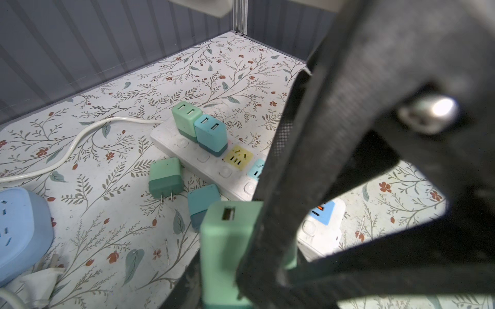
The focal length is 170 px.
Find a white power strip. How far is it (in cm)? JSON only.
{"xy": [318, 237], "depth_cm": 20.2}
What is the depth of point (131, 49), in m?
0.44
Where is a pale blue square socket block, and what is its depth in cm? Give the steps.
Location: (210, 128)
Edge pixels: (194, 122), (226, 142)
Apparent size = √((226 − 194)² + (142 − 122)²) = 38 px
True size ≈ 5.1 cm
Depth = focal length × true size / apparent size = 170 × 5.1 / 38 = 22.8 cm
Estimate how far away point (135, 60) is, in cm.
46.0
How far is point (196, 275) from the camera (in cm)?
7.2
